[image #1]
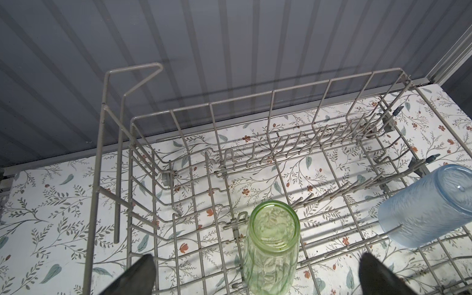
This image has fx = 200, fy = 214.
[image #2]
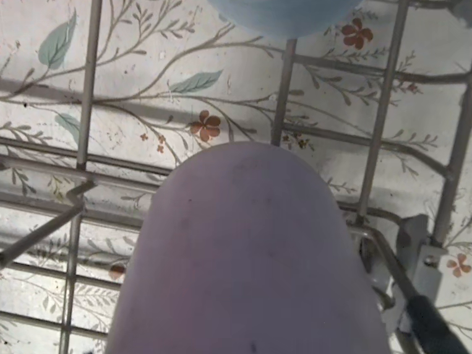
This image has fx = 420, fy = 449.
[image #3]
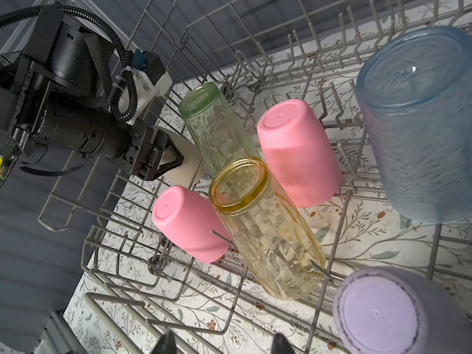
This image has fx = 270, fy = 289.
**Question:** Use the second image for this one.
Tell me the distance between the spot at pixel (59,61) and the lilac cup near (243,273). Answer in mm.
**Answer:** 188 millimeters

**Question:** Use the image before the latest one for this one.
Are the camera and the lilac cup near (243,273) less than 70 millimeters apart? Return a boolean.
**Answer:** false

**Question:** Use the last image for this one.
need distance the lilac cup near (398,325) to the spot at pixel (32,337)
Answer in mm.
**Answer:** 892 millimeters

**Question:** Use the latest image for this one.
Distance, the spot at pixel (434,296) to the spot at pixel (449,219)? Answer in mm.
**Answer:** 105 millimeters

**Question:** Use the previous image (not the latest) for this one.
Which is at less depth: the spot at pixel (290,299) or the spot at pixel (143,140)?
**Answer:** the spot at pixel (290,299)

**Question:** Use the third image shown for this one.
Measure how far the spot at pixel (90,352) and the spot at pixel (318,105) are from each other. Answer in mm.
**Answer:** 645 millimeters

